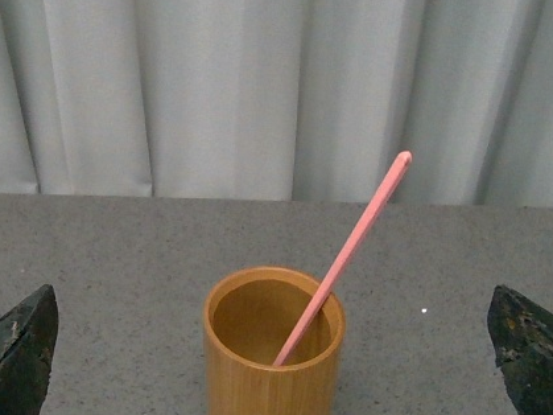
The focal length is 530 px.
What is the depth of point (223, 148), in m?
0.611
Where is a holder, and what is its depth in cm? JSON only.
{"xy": [271, 385], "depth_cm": 28.1}
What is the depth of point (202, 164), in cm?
63.2
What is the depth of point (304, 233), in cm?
58.1
